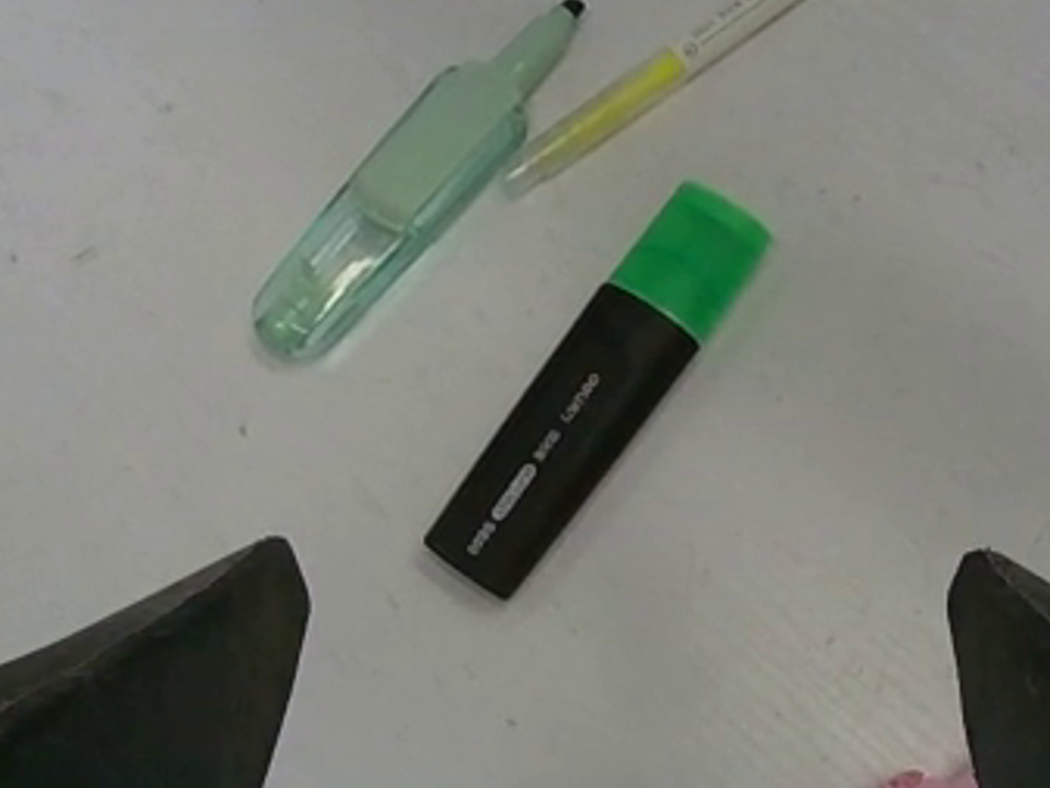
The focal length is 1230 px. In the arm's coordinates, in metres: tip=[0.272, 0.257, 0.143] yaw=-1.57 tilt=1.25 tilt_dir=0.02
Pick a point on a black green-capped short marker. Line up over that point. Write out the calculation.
Black green-capped short marker: pixel (596, 397)
Going straight down, the gripper lands at: (683, 721)
Gap right in the image ≈ -0.018 m
Gap up in the image ≈ 0.068 m
Image right, in the arm's axes = (cos(yaw), sin(yaw)) = (cos(-1.57), sin(-1.57)) = (0.001, -1.000)
Image up, in the arm's axes = (-sin(yaw), cos(yaw)) = (1.000, 0.001)
Move = gap right × image right + gap up × image up = -0.018 × (0.001, -1.000) + 0.068 × (1.000, 0.001) = (0.068, 0.018) m
New position = tip + move = (0.272, 0.257) + (0.068, 0.018) = (0.340, 0.275) m
Length of the move = √(0.068² + 0.018²) = 0.070 m
Lined up before the move (within 0.02 m)? 0.070 ≥ 0.02, so no
